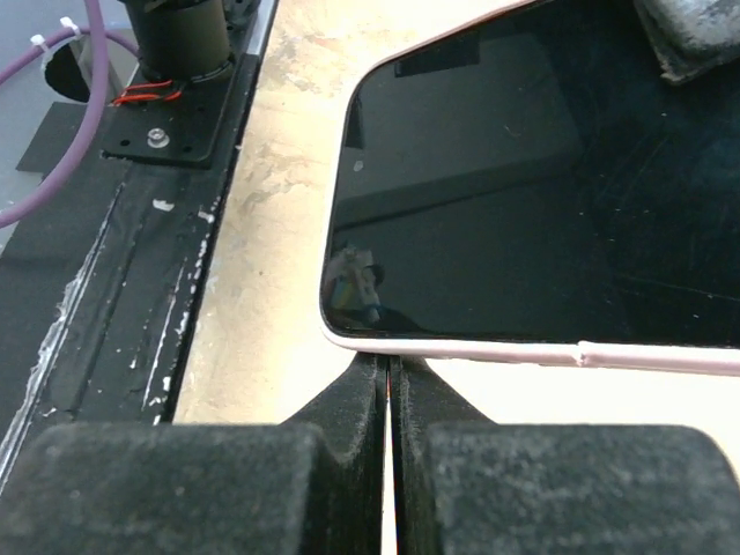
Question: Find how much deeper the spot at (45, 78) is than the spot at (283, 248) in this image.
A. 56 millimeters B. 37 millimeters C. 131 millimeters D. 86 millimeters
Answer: A

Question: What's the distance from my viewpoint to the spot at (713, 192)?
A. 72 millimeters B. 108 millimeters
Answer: A

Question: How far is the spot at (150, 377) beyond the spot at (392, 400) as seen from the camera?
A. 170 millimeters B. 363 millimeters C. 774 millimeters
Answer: A

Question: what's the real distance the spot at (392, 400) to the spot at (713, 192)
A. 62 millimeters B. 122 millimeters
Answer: A

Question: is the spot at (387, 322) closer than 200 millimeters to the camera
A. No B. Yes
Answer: B

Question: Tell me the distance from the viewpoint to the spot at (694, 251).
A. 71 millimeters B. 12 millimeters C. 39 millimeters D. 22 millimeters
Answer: A

